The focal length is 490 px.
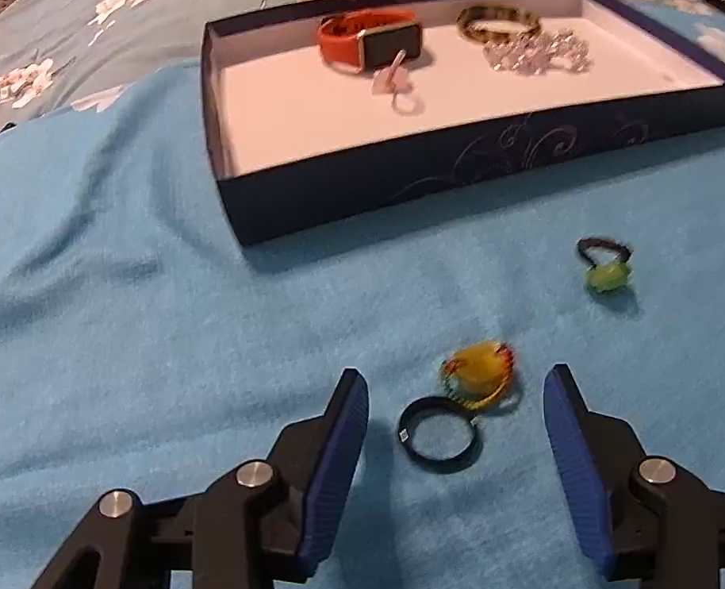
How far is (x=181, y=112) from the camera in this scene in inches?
9.94

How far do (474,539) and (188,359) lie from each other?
102mm

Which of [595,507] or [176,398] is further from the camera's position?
[176,398]

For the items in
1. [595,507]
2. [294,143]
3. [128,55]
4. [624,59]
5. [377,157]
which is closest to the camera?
[595,507]

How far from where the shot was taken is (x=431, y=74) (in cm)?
25.9

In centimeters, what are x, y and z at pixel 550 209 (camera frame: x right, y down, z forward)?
(7.5, -3.4, 18.4)

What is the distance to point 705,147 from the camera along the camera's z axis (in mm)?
208

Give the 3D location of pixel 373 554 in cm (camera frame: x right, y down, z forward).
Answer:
(0.0, 6.6, 11.1)

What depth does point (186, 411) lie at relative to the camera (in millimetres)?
141

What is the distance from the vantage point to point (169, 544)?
7.3cm

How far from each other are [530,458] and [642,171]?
15.3 cm

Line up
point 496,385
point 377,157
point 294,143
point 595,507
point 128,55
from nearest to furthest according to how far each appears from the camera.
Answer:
1. point 595,507
2. point 496,385
3. point 377,157
4. point 294,143
5. point 128,55

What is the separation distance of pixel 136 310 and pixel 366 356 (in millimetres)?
87

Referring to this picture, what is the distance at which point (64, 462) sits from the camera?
0.425ft

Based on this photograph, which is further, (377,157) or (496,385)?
(377,157)

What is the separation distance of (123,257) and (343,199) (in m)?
0.093

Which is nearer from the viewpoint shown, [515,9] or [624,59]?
[624,59]

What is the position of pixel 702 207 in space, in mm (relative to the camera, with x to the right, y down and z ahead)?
(152, -38, 179)

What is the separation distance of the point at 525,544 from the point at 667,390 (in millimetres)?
68

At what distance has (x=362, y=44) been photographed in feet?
0.810

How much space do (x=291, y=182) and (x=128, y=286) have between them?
0.250ft

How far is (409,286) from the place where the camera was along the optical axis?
165 millimetres

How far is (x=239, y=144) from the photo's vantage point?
0.227 metres
